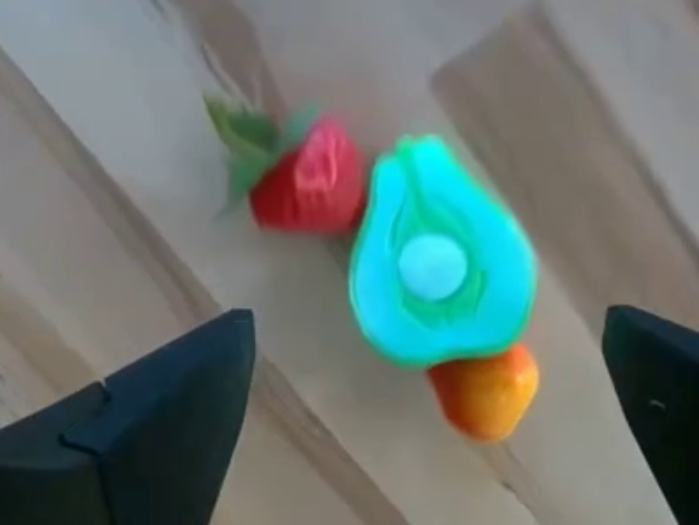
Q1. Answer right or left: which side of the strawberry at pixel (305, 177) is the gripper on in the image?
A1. right

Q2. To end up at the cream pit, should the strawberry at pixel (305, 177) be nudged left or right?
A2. right

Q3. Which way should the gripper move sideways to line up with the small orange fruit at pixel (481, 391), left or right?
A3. right

